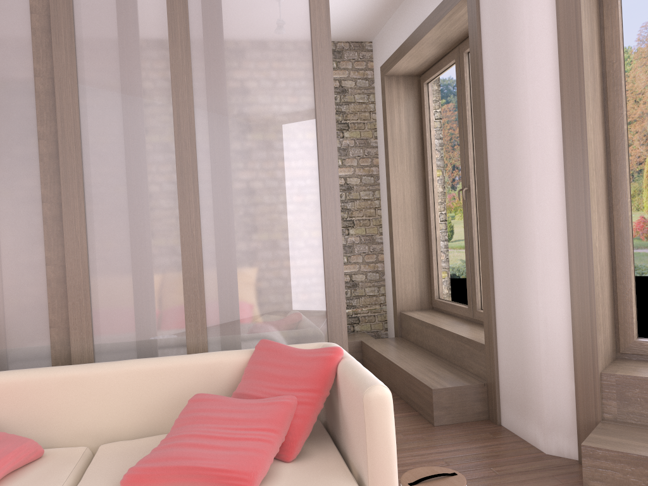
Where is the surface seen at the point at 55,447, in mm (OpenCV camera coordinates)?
(-1136, 866, 2374)

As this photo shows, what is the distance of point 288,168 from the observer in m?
2.82

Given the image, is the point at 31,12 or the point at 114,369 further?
the point at 31,12

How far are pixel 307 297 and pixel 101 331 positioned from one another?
101 cm

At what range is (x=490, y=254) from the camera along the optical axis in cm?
353

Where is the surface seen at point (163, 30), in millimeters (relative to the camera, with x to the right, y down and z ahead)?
(-786, -1040, 2750)

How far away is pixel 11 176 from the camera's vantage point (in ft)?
8.74

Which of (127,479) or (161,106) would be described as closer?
(127,479)

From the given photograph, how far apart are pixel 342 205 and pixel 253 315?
312 cm

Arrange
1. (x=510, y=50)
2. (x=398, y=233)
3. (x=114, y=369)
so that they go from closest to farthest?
(x=114, y=369), (x=510, y=50), (x=398, y=233)

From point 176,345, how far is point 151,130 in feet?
3.48

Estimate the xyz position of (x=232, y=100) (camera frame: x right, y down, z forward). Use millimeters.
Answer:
(-451, -703, 2766)

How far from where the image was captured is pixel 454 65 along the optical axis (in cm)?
471

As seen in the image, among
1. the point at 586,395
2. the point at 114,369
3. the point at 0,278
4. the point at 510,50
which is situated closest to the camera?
the point at 114,369

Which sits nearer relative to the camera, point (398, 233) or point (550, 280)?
point (550, 280)

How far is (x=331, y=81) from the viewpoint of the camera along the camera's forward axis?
2845 mm

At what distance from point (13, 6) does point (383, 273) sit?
4076mm

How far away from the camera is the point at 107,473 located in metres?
2.04

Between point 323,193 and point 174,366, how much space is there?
109 cm

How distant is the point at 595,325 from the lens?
112 inches

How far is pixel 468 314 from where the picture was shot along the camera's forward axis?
15.3ft

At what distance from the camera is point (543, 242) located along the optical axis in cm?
302

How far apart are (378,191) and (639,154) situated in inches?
119
